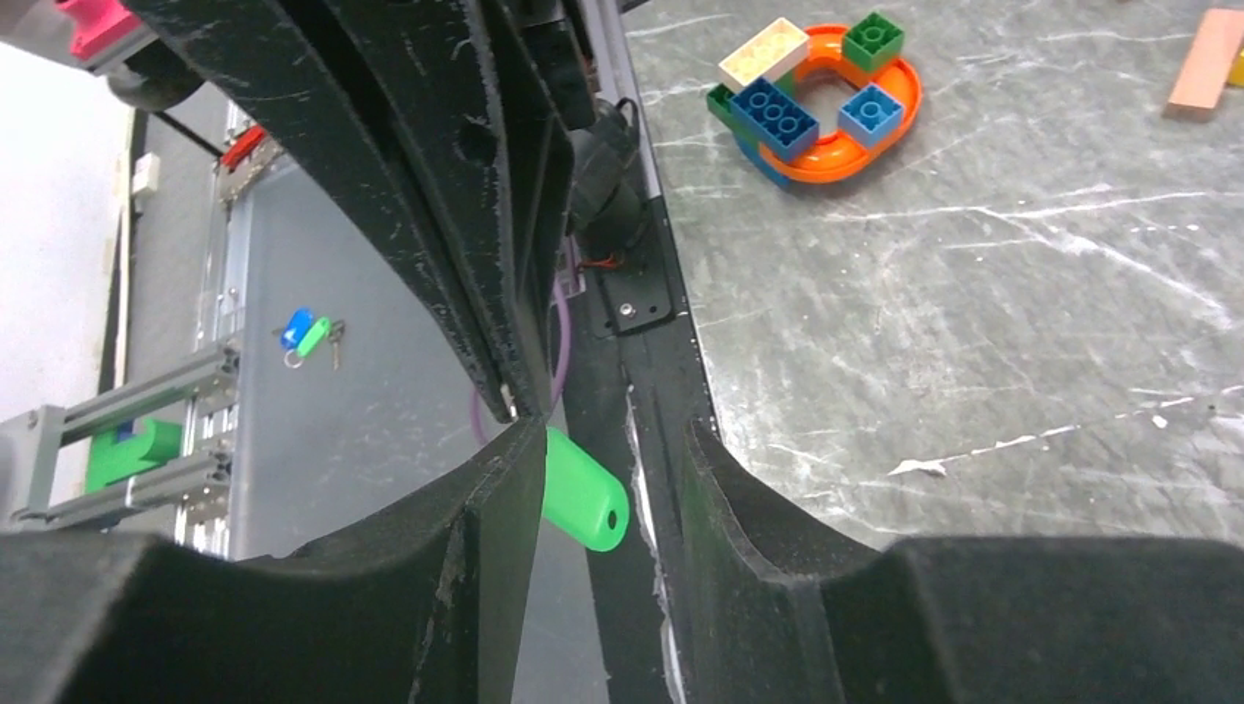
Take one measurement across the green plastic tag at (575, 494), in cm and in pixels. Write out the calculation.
Actual size ≈ 2.1 cm
Endpoints: (553, 522), (600, 465)
Apparent size = sqrt((600 - 553)^2 + (522 - 465)^2) = 74 px
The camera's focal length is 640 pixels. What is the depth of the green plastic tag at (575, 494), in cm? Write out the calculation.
Distance = focal length * actual size / apparent size = 640 * 2.1 / 74 = 18.2 cm
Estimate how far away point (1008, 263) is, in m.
0.43
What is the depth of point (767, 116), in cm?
47.1
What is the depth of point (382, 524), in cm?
8.2
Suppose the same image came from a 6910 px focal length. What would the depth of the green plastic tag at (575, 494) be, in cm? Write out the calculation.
Distance = focal length * actual size / apparent size = 6910 * 2.1 / 74 = 196.1 cm
